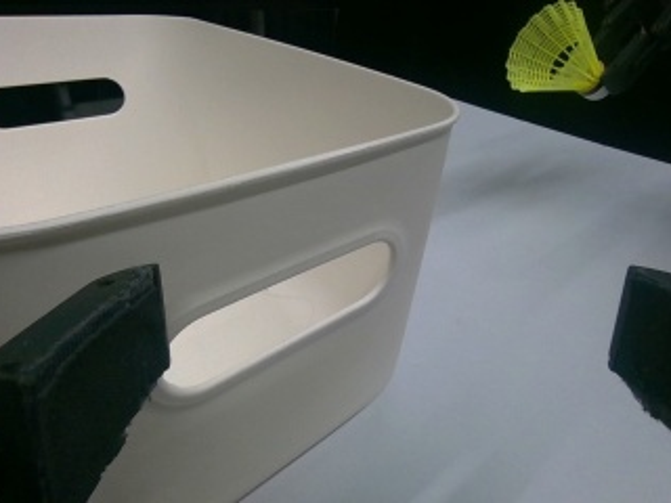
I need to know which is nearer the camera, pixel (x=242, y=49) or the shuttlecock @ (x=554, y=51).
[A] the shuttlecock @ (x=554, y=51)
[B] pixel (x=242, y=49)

[B]

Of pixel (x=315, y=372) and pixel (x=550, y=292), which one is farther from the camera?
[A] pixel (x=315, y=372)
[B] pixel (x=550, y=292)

[B]

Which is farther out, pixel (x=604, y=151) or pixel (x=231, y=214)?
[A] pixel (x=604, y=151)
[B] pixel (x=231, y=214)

[A]

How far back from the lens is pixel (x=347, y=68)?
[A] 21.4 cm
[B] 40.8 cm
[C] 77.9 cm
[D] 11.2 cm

[A]

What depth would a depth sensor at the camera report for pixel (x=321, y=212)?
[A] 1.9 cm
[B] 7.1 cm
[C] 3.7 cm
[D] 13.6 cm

[D]

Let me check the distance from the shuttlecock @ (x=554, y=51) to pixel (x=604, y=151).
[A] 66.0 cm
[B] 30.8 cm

[B]

